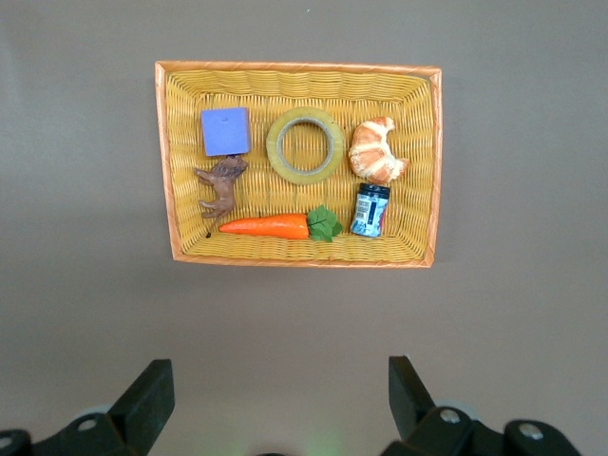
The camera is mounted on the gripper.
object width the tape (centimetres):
12
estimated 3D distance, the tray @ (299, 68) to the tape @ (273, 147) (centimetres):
12
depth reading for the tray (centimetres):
49
